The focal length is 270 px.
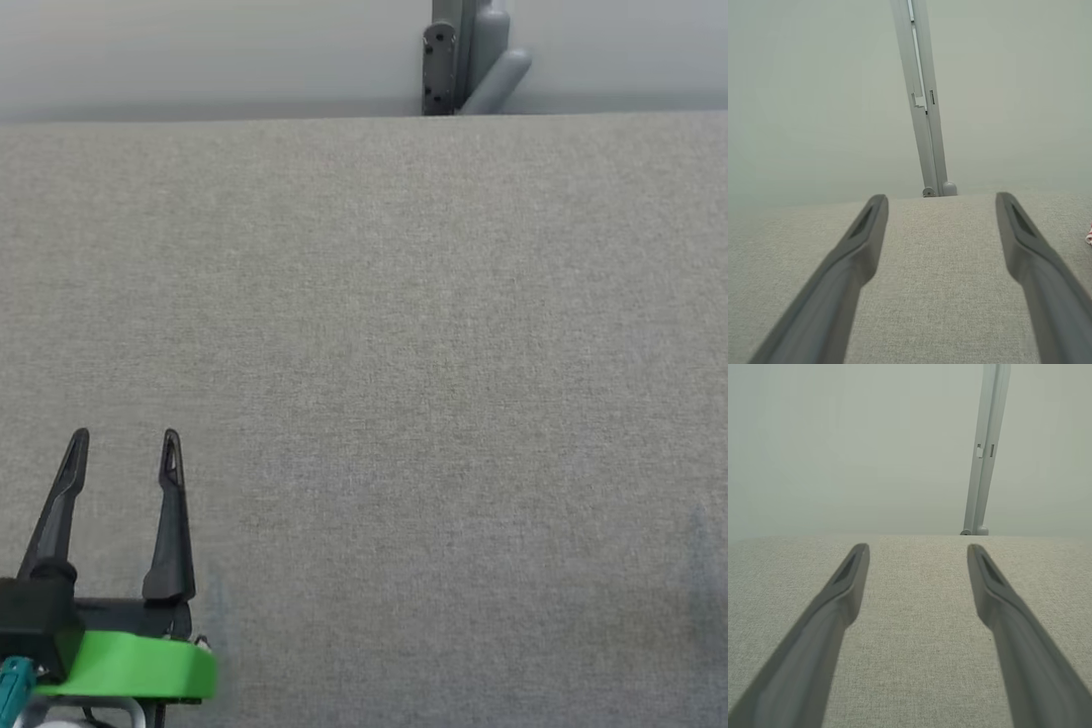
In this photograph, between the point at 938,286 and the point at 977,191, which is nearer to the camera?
the point at 938,286

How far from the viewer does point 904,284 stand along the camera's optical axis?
0.284m

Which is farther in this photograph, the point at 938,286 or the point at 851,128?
the point at 851,128

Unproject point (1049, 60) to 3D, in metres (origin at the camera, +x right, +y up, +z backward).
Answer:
(0.328, 0.286, -0.606)

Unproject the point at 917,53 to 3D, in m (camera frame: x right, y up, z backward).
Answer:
(0.020, 0.315, -0.658)

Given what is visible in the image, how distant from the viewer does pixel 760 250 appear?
398 mm

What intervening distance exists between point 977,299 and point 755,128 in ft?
2.674

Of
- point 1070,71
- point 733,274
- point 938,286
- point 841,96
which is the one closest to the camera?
point 938,286

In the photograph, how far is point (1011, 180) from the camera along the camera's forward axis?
750mm

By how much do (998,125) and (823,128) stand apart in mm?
484

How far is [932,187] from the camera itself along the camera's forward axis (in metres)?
0.804

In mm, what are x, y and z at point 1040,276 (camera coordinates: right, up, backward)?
(35, -25, -69)

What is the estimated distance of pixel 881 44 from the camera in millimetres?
660

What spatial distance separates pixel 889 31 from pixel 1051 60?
1.275ft

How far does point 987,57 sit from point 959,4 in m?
0.130

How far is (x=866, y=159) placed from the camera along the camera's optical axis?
0.799 metres

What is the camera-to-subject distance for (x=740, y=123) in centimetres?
82.4

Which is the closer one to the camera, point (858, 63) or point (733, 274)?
point (733, 274)

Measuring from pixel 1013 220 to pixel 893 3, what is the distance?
26.72 inches

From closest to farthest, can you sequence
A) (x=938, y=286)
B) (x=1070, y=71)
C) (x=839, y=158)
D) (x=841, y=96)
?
1. (x=938, y=286)
2. (x=1070, y=71)
3. (x=841, y=96)
4. (x=839, y=158)

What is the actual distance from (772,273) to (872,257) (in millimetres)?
313

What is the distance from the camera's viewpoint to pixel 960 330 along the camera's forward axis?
0.226 m

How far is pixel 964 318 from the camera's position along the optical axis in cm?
23.6
